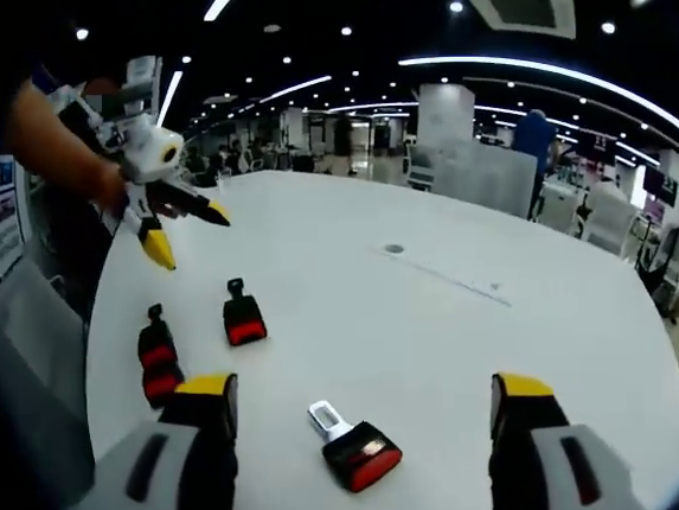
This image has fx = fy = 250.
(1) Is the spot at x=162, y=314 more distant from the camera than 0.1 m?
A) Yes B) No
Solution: A) Yes
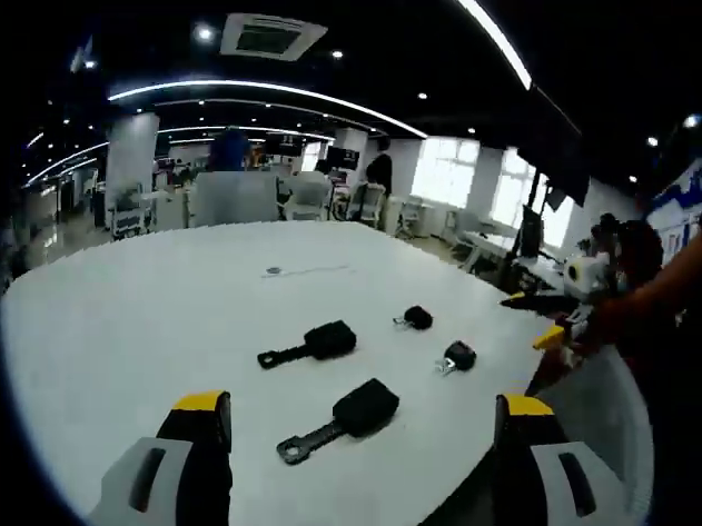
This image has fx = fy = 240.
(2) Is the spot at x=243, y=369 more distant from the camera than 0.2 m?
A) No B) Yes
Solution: B) Yes
